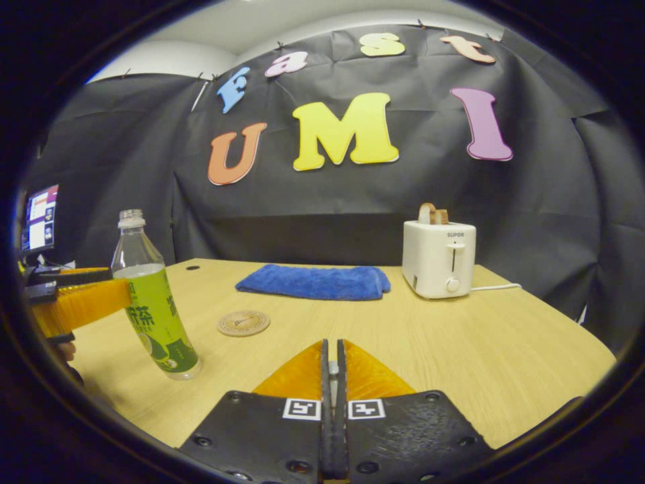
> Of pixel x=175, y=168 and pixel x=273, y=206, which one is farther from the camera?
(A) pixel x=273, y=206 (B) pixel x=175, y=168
(B) pixel x=175, y=168
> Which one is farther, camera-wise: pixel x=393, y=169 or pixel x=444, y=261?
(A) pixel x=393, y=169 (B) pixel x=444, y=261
(A) pixel x=393, y=169
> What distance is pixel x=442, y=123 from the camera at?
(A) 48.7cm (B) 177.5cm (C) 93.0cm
(A) 48.7cm
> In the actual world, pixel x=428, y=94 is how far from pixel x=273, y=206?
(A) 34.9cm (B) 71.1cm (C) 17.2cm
(B) 71.1cm
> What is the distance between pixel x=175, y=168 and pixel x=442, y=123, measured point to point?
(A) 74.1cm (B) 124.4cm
(B) 124.4cm
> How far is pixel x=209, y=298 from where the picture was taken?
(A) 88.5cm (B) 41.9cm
(B) 41.9cm
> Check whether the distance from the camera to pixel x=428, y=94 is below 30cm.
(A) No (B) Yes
(A) No
